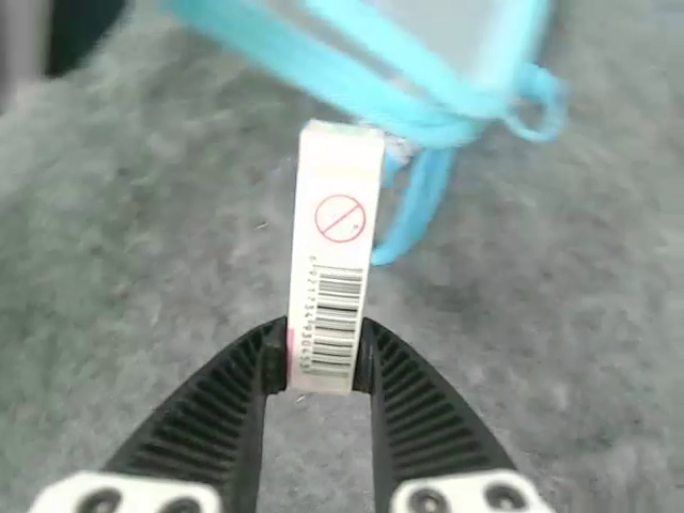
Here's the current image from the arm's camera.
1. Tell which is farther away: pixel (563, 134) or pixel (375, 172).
Pixel (563, 134)
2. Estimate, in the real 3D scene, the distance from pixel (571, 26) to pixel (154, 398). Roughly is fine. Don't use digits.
Twenty-four centimetres
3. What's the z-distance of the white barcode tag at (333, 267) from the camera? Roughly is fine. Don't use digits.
Eleven centimetres
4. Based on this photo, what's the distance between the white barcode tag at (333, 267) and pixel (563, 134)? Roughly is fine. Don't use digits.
Sixteen centimetres
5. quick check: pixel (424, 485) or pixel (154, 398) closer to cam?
Pixel (424, 485)
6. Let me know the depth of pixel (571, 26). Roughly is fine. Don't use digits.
Twenty-one centimetres
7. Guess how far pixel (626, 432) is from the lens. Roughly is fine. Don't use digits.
Twenty-three centimetres
